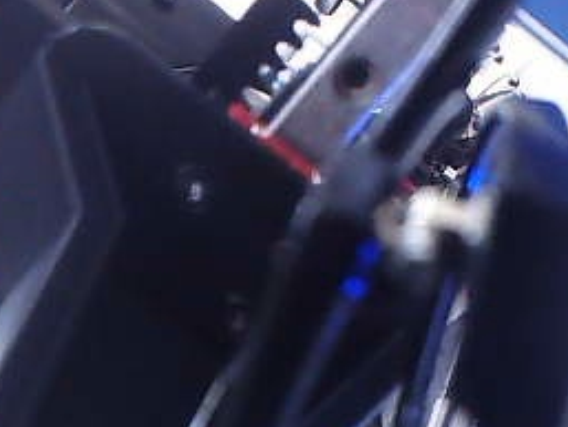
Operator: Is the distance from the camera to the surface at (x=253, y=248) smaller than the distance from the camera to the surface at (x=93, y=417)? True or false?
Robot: False.
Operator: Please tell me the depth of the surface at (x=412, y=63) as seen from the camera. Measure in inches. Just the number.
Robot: 5.4
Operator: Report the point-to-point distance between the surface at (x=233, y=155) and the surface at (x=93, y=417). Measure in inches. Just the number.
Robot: 1.5
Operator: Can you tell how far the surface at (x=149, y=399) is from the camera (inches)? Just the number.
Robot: 4.7
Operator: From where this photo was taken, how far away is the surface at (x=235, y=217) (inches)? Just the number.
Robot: 5.3
